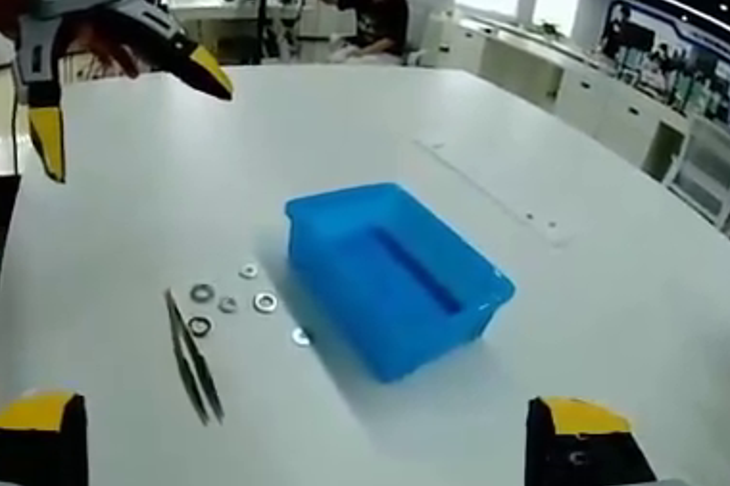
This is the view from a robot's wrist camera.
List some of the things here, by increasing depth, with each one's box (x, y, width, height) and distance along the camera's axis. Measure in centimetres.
metal tweezers: [163, 290, 62, 135], 25.1 cm
blue plastic bin: [286, 184, 229, 198], 35.2 cm
white cabinet: [596, 85, 65, 84], 186.7 cm
white cabinet: [555, 69, 56, 67], 213.7 cm
white cabinet: [436, 25, 50, 50], 305.3 cm

